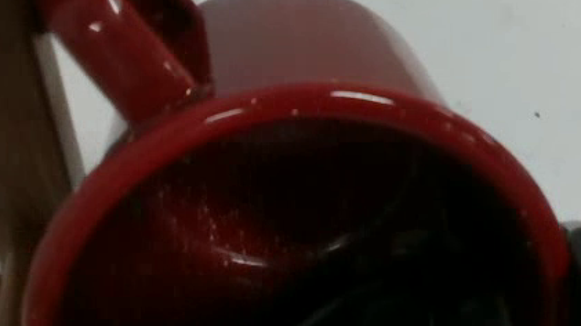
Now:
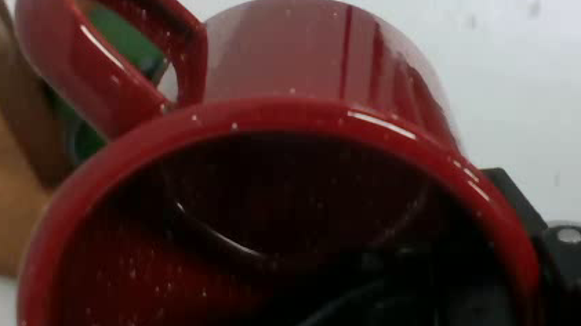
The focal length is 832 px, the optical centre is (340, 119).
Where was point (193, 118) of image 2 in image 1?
moved
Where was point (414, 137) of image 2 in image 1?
moved
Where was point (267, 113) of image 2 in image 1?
moved
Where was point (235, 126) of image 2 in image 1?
moved
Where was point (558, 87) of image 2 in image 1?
out of view
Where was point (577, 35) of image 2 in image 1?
out of view
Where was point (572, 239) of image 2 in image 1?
on the gripper
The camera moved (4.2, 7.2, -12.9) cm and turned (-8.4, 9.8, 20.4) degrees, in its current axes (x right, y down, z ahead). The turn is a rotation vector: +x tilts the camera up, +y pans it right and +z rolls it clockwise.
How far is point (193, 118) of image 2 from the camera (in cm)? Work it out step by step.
In image 1: it moved, so can't triangulate
Estimated depth: about 12.8 cm
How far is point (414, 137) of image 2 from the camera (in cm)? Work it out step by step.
In image 1: it moved, so can't triangulate
Estimated depth: about 13.2 cm
